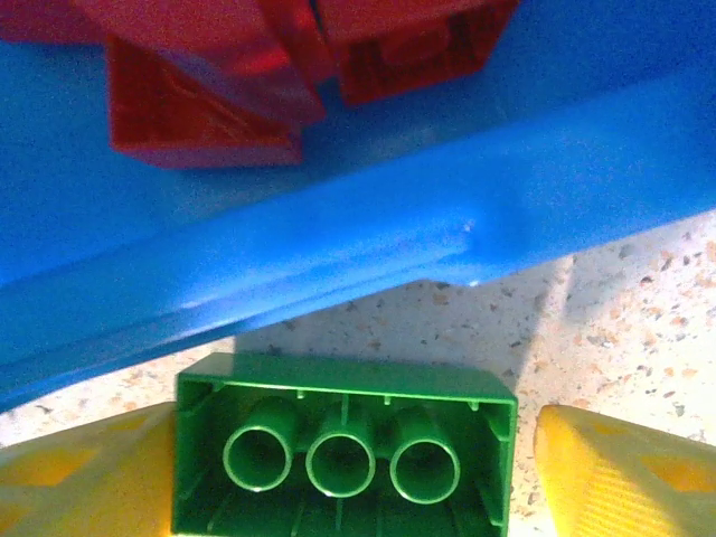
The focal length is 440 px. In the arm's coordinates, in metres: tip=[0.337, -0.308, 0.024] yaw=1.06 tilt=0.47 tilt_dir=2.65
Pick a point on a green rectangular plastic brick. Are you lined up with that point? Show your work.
Green rectangular plastic brick: pixel (337, 386)
Spot straight below the gripper: (363, 427)
Gap right in the image: about -0.005 m
Gap up in the image: about 0.011 m
Image right, in the arm's axes = (cos(yaw), sin(yaw)) = (cos(1.06), sin(1.06)) = (0.489, 0.872)
Image up, in the arm's axes = (-sin(yaw), cos(yaw)) = (-0.872, 0.489)
Move = gap right * image right + gap up * image up = -0.005 * (0.489, 0.872) + 0.011 * (-0.872, 0.489) = (-0.012, 0.001) m
New position = tip + move = (0.337, -0.308) + (-0.012, 0.001) = (0.325, -0.307) m
Distance to move = sqrt((-0.012)^2 + 0.001^2) = 0.012 m
Lined up (within 0.02 m)? 0.012 < 0.02, so yes
